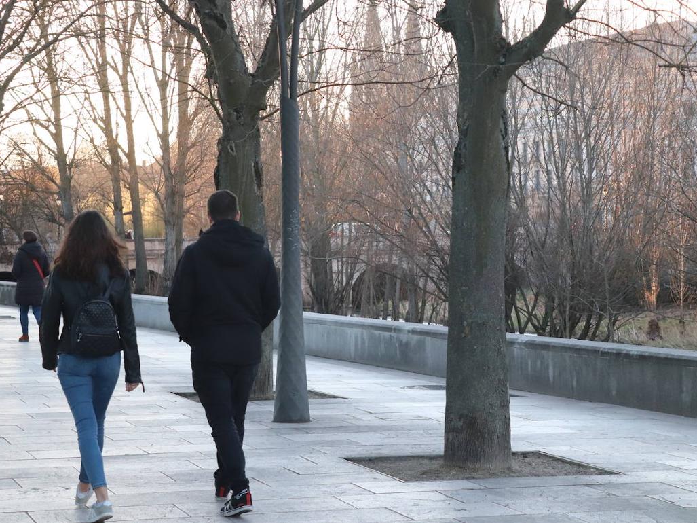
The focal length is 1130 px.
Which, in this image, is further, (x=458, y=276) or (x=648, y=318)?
(x=648, y=318)

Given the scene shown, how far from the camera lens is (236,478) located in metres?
5.83

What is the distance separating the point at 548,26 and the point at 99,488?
12.7 feet

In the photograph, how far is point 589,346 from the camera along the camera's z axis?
38.7 feet

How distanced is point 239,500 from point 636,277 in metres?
12.8

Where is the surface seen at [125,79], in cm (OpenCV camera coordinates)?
(-730, -596, 3712)

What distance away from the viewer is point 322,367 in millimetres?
15798

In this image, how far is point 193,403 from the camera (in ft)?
37.2

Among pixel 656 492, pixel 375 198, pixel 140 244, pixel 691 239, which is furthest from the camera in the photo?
pixel 140 244

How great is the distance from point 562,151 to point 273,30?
7.67m

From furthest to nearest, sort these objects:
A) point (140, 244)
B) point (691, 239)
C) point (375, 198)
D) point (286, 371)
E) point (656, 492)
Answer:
1. point (140, 244)
2. point (375, 198)
3. point (691, 239)
4. point (286, 371)
5. point (656, 492)

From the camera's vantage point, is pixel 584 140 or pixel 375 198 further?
pixel 375 198

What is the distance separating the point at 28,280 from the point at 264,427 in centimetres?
1137

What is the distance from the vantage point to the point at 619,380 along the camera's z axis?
11.5m

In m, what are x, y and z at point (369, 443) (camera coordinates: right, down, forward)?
(0.16, 1.39, 8.60)

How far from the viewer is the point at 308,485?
6763 millimetres

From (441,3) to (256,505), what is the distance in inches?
217

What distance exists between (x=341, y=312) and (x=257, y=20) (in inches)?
342

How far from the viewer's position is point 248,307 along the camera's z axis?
6.08 m

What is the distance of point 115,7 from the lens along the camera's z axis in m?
16.2

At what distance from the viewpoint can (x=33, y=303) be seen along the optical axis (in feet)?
64.9

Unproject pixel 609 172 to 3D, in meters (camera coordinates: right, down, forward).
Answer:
(4.14, -1.42, 17.95)
